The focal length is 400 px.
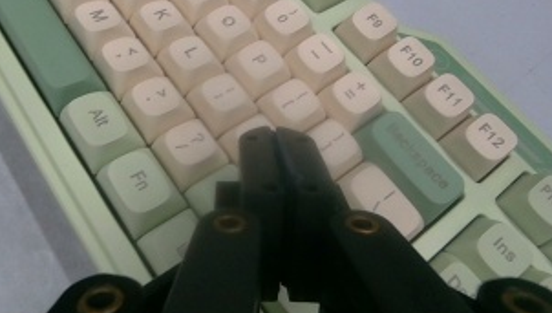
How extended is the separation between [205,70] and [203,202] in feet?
0.15

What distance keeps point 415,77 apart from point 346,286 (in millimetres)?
98

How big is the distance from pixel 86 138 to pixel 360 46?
10.1cm

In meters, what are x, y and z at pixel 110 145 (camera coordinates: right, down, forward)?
(-0.048, -0.003, 0.110)

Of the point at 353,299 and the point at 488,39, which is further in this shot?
the point at 488,39

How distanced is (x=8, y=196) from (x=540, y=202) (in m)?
0.17

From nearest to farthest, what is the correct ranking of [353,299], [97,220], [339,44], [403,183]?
[353,299]
[97,220]
[403,183]
[339,44]

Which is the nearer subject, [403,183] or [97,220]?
[97,220]

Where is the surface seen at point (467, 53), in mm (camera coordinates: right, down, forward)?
(100, -54, 217)

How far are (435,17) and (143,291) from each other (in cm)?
21.9

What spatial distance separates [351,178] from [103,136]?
0.07m

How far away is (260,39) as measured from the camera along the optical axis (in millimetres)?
145

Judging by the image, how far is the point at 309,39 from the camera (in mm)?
141

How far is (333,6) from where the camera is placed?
0.16 m

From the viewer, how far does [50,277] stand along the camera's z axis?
0.12 meters

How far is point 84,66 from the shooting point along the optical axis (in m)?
0.12

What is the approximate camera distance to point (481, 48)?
0.729 feet

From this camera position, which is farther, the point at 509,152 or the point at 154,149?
the point at 509,152

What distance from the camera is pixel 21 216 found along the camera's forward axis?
0.397ft

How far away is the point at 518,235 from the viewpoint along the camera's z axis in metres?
0.12

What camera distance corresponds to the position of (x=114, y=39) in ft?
0.42

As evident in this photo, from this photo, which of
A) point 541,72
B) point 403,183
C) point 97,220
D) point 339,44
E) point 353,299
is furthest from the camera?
point 541,72

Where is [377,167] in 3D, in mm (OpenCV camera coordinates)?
(31, 3, 128)
